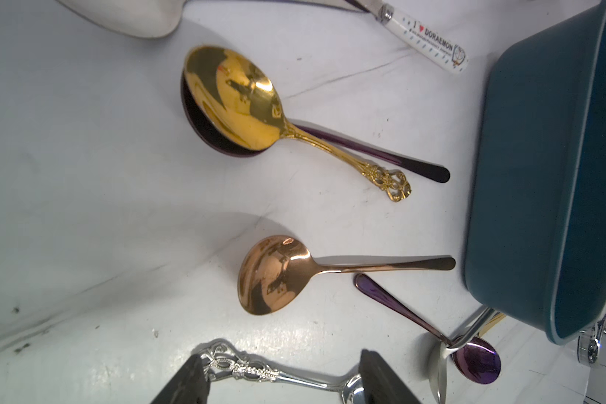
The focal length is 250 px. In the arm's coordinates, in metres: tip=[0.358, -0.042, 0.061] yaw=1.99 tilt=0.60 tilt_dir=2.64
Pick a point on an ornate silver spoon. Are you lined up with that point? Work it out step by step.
Ornate silver spoon: at (255, 372)
Where the gripper would land if lowered vertically: (236, 310)
Gap right in the picture ≈ 0.010 m
Gap up in the picture ≈ -0.038 m
Picture right, in the arm's axes = (cos(yaw), sin(yaw)) = (cos(1.99), sin(1.99)) = (-0.407, 0.913)
Picture up, in the arm's axes = (-sin(yaw), cos(yaw)) = (-0.913, -0.407)
Move = gap right * picture right + gap up * picture up = 0.010 * (-0.407, 0.913) + (-0.038) * (-0.913, -0.407) = (0.031, 0.025) m
Goal = tip + move = (0.358, -0.042) + (0.031, 0.025) = (0.389, -0.017) m
Distance to move = sqrt(0.031^2 + 0.025^2) = 0.040 m
Lined up (within 0.02 m)? 0.040 >= 0.02, so no
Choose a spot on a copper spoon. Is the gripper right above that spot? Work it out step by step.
Copper spoon: at (275, 273)
Where the gripper would land if lowered vertically: (236, 310)
Gap right in the picture ≈ 0.017 m
Gap up in the picture ≈ 0.021 m
Picture right, in the arm's axes = (cos(yaw), sin(yaw)) = (cos(1.99), sin(1.99)) = (-0.407, 0.913)
Picture up, in the arm's axes = (-sin(yaw), cos(yaw)) = (-0.913, -0.407)
Move = gap right * picture right + gap up * picture up = 0.017 * (-0.407, 0.913) + 0.021 * (-0.913, -0.407) = (-0.026, 0.007) m
Goal = tip + move = (0.358, -0.042) + (-0.026, 0.007) = (0.332, -0.035) m
Distance to move = sqrt((-0.026)^2 + 0.007^2) = 0.027 m
Lined up (within 0.02 m)? 0.027 >= 0.02, so no
